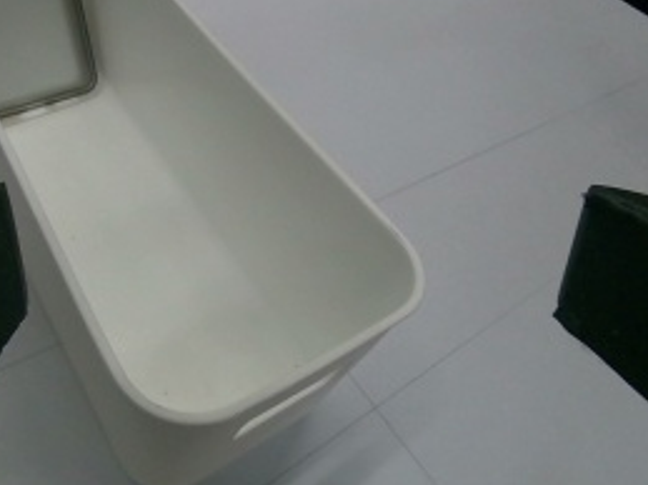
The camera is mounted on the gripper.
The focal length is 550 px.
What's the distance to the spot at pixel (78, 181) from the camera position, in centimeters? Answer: 26.6
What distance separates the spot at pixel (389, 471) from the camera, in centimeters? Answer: 22.5
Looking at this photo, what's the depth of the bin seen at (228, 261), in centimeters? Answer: 26.2
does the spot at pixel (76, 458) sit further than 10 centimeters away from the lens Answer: Yes.
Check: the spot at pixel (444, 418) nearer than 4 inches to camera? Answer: No.
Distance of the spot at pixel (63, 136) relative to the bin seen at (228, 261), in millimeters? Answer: 118
